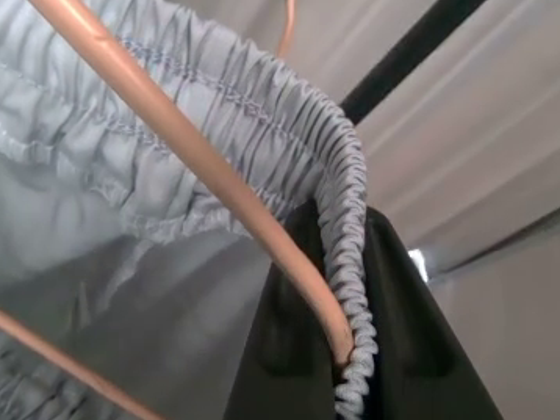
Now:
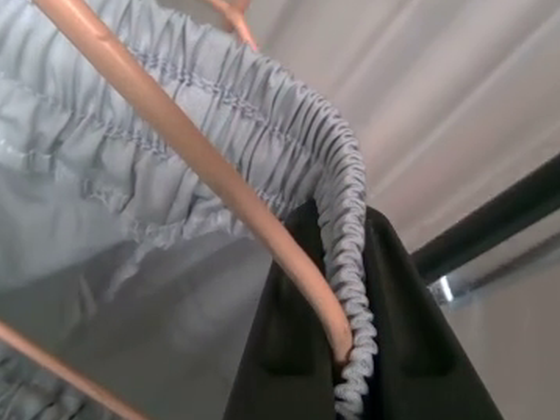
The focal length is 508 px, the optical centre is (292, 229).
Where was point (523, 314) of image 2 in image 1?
[493, 297]
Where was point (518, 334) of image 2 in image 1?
[487, 316]
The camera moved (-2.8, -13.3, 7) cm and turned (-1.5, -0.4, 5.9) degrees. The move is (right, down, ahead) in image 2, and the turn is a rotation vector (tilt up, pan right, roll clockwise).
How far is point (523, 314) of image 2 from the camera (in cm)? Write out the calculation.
In image 1: (493, 297)
Lens distortion: small
With the camera's turn undone = (493, 297) rotated by (1.5, 0.4, -5.9) degrees = (502, 263)
Parallax in y = 263 - 314 = -51 px
Pixels from centre = 263 - 229 = 34 px
Depth = (focal length * move down - pixels from centre * move ahead) / parallax = (508 * (-13.3) - 34 * 7) / (-51) = (-6756.4 - 238) / (-51) = -6994.4 / (-51) = 137.1 cm
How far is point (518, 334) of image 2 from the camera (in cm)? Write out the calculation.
In image 1: (487, 316)
Lens distortion: small
With the camera's turn undone = (487, 316) rotated by (1.5, 0.4, -5.9) degrees = (498, 282)
Parallax in y = 282 - 334 = -52 px
Pixels from centre = 282 - 229 = 53 px
Depth = (focal length * move down - pixels from centre * move ahead) / parallax = (508 * (-13.3) - 53 * 7) / (-52) = (-6756.4 - 371) / (-52) = -7127.4 / (-52) = 137.1 cm
